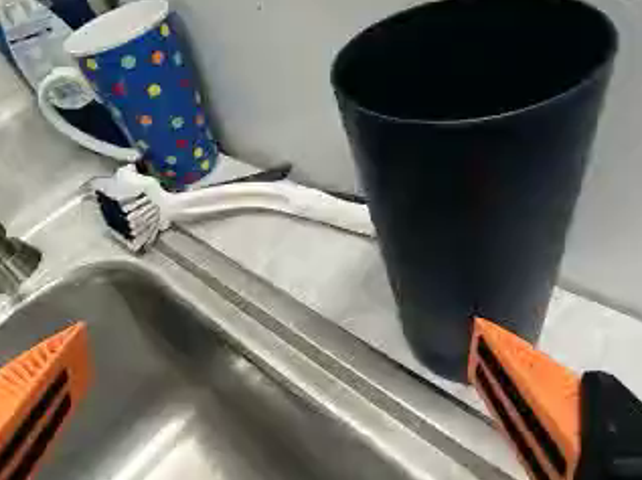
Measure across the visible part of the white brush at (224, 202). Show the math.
Physical size ~ 18.2 cm
Edge pixels: (101, 211), (332, 195)
Size in the image = sqrt((332 - 101)**2 + (211 - 195)**2) = 232 px
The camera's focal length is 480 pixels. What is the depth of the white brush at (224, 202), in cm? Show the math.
Distance from the camera = focal length * physical size / size in the image = 480 * 18.2 / 232 = 37.7 cm
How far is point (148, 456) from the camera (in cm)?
46.6
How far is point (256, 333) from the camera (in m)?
0.307
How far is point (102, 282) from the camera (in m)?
0.401
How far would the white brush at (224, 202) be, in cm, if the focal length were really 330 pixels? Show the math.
Distance from the camera = focal length * physical size / size in the image = 330 * 18.2 / 232 = 25.9 cm
